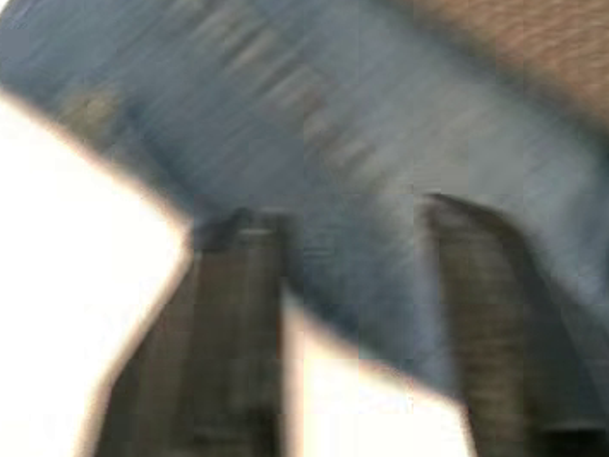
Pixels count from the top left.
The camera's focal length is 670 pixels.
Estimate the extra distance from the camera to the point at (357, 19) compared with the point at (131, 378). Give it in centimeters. 8.3 cm
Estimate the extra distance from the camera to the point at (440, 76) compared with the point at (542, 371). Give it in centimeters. 8.1 cm
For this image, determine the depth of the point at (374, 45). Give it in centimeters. 14.8 cm
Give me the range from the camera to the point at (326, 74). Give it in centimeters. 14.8 cm
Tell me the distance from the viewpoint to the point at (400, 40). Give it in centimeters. 14.8 cm
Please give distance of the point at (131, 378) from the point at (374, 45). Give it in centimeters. 10.4 cm
